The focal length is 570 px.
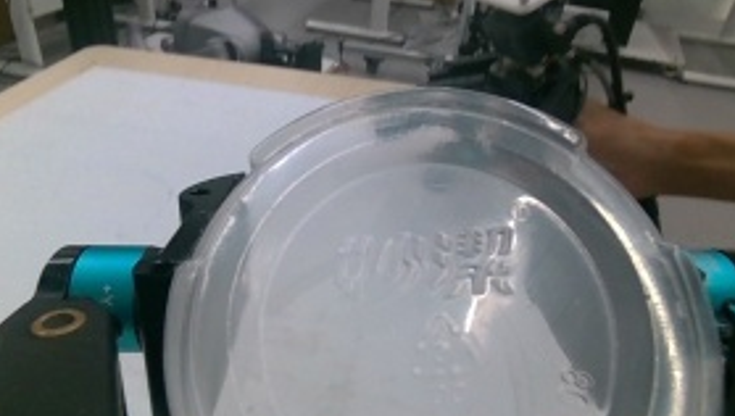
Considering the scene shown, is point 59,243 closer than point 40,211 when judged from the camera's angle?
Yes

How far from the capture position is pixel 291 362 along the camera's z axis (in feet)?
0.243

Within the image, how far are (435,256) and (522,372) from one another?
0.73 inches

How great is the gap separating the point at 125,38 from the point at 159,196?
7.415ft

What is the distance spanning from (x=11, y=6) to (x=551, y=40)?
2.200 metres

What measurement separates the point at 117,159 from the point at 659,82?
252.6cm

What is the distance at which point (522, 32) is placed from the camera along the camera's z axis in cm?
35.5

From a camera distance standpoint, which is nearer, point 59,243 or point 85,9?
point 59,243

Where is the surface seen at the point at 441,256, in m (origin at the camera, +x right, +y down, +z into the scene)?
(0.010, 0.007, 0.078)

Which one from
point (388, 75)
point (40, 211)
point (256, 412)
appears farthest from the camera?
point (388, 75)

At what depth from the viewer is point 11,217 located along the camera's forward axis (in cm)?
37.6

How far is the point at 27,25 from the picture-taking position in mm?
2007

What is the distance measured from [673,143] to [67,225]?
405 mm

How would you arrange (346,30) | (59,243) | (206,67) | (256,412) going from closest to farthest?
1. (256,412)
2. (59,243)
3. (206,67)
4. (346,30)

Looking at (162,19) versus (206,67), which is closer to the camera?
(206,67)

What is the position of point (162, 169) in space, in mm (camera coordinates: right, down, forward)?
(-162, -30, 443)

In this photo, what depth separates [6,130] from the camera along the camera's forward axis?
18.64 inches

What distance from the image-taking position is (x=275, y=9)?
305.7 cm

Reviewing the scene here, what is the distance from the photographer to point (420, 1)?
128.08 inches

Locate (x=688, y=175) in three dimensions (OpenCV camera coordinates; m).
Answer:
(0.210, -0.021, 0.384)

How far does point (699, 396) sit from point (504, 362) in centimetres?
2.2

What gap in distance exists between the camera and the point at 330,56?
2.519 meters

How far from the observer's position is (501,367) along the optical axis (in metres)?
0.074
